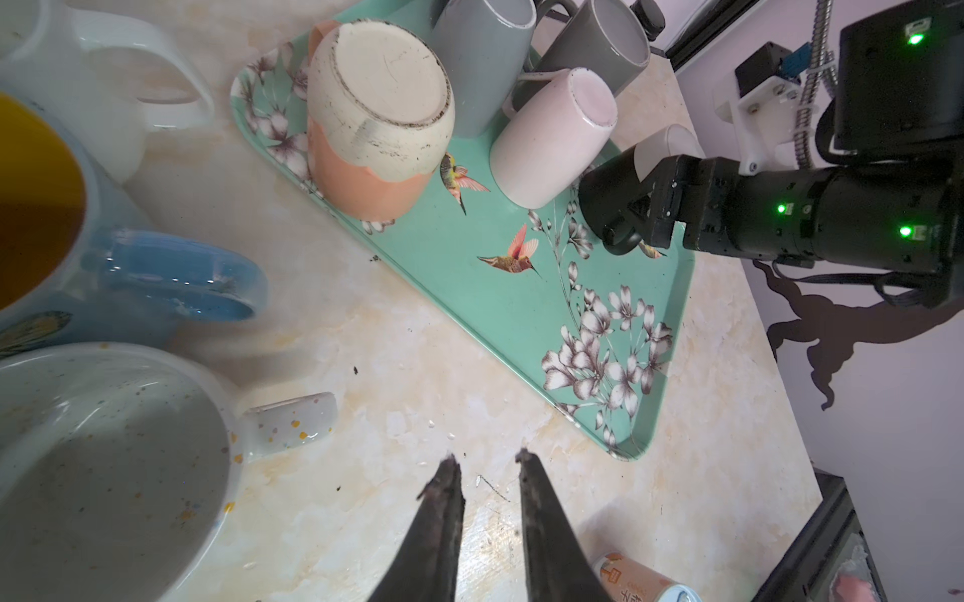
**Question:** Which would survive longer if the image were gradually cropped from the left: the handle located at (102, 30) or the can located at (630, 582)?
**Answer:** the can

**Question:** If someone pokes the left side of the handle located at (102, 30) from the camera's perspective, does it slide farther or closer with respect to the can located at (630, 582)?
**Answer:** closer

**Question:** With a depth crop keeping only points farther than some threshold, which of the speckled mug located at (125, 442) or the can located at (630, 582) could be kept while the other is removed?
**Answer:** the can

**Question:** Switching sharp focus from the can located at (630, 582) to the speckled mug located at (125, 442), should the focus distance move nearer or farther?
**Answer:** nearer

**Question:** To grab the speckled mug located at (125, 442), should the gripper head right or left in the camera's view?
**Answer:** left

